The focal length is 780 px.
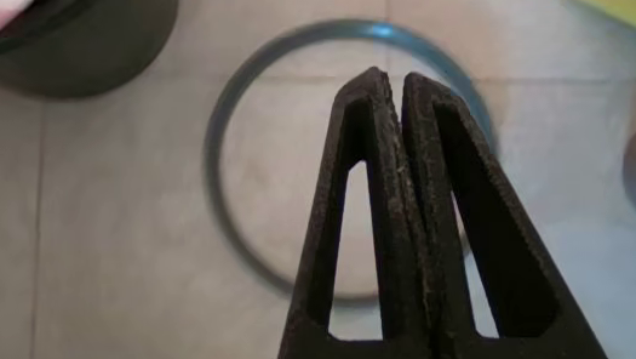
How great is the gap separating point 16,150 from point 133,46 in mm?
159

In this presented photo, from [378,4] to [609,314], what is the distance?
1.114 feet

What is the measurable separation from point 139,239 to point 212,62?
0.165 metres

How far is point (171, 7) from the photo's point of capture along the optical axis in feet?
2.101

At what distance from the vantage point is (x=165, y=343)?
0.667 m

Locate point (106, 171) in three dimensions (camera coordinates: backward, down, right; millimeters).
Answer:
(-675, -8, -182)

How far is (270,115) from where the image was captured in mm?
683

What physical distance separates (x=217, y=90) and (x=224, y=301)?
181 mm

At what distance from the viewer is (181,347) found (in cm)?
66.7

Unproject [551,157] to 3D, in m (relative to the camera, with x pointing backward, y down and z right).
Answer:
(-0.685, -0.021, 0.207)

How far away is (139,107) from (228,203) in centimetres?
11.4

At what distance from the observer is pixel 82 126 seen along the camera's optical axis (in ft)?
2.219

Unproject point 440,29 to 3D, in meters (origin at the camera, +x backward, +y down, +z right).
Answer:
(-0.688, -0.134, 0.109)

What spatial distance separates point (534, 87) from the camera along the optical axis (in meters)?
0.688

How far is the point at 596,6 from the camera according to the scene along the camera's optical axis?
654mm

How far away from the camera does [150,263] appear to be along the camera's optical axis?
671 millimetres

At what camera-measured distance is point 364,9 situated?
68.8 centimetres

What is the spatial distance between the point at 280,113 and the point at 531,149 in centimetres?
22.4
